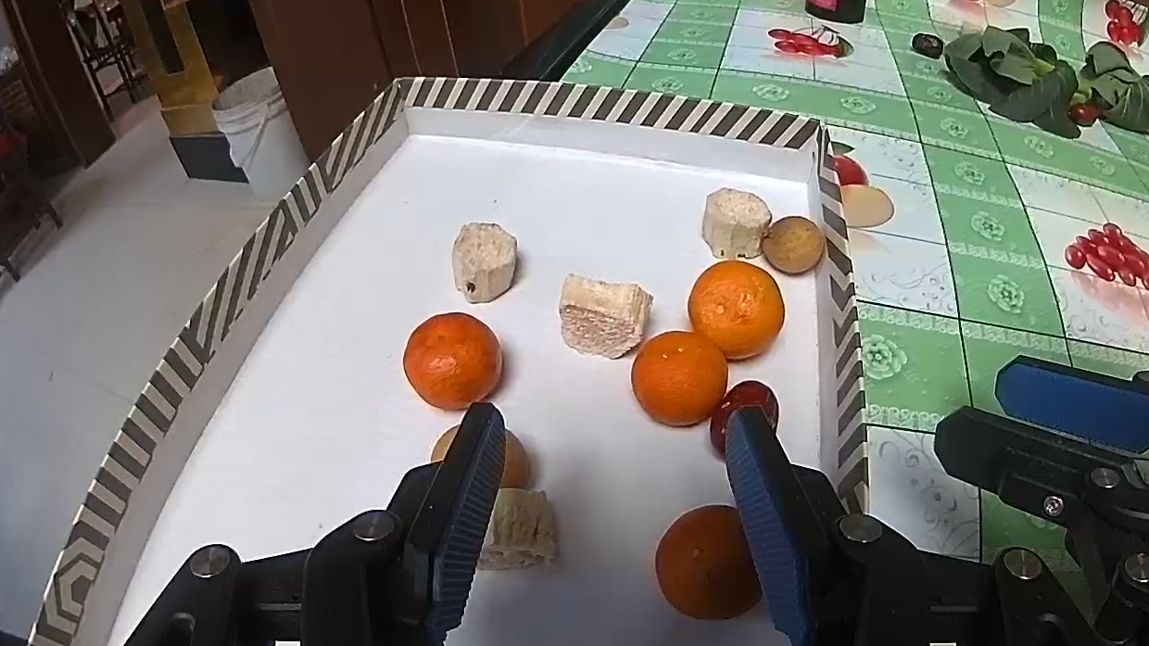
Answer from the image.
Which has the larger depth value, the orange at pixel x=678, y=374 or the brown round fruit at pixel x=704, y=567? the orange
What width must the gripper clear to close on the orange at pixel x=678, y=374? 30mm
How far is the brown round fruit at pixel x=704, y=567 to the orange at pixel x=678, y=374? 62mm
